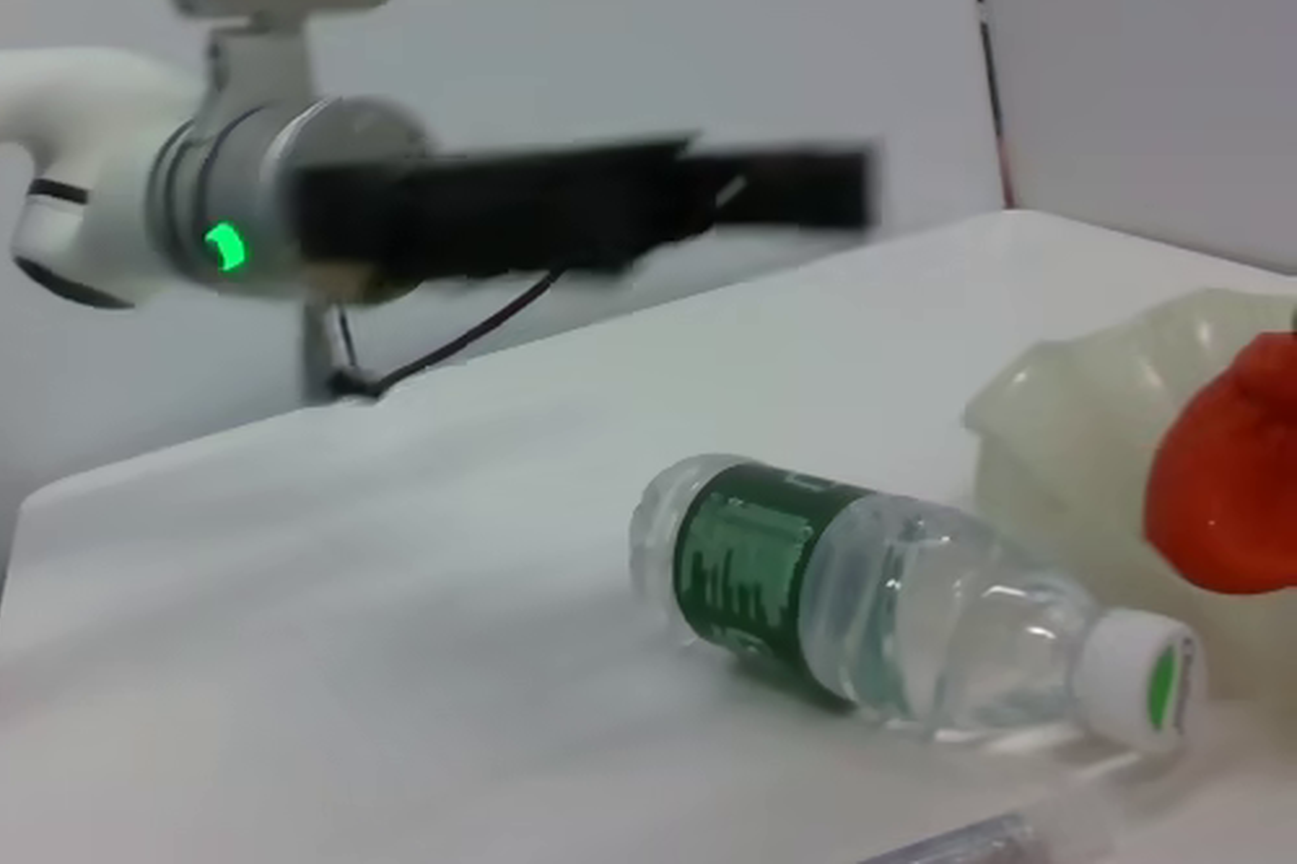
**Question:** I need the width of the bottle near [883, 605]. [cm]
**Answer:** 6.3 centimeters.

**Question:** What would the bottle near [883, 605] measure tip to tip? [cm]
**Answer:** 17.8 centimeters.

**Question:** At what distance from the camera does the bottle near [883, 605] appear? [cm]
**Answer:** 42.8 centimeters.

